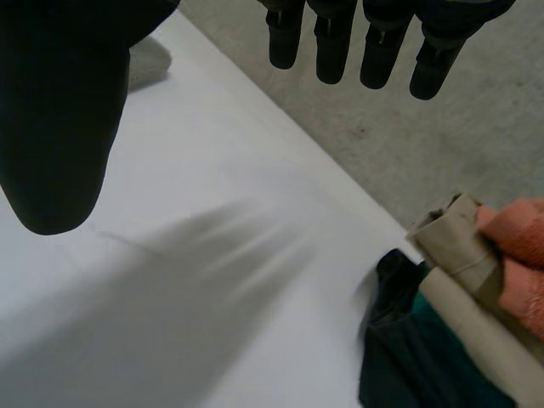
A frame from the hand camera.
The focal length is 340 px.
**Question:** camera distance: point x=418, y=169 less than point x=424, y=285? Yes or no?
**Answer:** No

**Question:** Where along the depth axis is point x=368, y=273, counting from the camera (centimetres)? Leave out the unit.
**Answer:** 38.2

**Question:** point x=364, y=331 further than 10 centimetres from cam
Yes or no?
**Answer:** Yes

